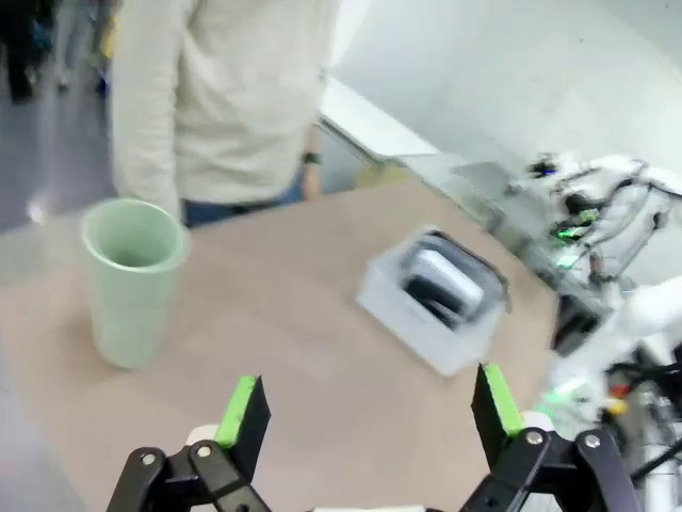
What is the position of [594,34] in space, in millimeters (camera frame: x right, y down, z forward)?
(2122, -1905, 2333)

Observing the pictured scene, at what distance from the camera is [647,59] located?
7.040 ft

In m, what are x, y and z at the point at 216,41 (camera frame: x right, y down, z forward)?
(-0.171, -0.304, 0.454)

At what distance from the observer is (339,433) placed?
42.2 centimetres

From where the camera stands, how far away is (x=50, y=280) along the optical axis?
372 mm

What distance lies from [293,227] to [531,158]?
312.9 cm

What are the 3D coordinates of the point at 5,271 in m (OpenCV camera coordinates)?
(-1.323, 0.037, 1.111)

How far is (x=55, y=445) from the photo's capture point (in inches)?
10.19

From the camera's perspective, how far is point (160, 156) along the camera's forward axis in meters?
0.474

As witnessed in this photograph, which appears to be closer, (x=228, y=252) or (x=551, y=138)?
(x=228, y=252)

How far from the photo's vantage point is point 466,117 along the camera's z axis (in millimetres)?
3262

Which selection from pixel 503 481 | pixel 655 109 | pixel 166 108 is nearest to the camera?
pixel 503 481

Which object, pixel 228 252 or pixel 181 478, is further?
pixel 228 252

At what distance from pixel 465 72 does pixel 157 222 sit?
3476mm

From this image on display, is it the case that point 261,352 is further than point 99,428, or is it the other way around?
point 261,352

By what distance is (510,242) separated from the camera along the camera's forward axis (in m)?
1.928

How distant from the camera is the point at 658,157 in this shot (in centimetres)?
240.8

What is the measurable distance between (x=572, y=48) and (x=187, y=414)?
3589 millimetres

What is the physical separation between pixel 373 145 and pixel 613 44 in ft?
9.086

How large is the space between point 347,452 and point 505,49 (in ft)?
11.414

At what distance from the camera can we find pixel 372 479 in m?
0.392

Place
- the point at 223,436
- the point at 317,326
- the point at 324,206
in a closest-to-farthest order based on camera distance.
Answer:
the point at 223,436 < the point at 317,326 < the point at 324,206

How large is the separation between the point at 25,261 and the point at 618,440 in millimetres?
2199
